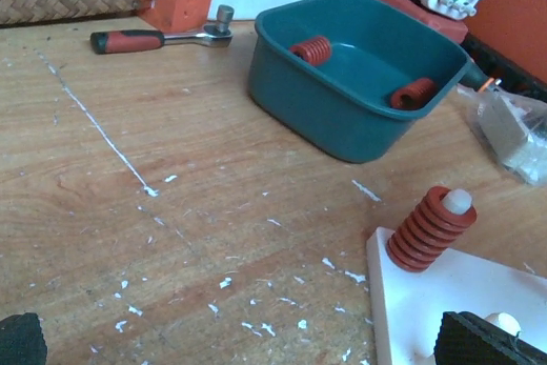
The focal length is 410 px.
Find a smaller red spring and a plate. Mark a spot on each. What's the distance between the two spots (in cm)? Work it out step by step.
Smaller red spring: at (432, 230), depth ≈ 23.7 cm
Plate: at (419, 352), depth ≈ 22.1 cm
Offset in the image plane ≈ 6.6 cm
Depth offset = 23.7 − 22.1 = 1.6 cm
Distance = √(offset in the image plane² + depth offset²) = √(6.6² + 1.6²) = 6.8 cm
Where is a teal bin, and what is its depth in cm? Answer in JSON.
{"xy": [315, 110], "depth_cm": 32.7}
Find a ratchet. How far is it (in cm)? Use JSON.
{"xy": [157, 37], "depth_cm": 38.0}
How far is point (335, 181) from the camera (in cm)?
32.9
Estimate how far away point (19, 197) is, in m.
0.237
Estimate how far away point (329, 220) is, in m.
0.295
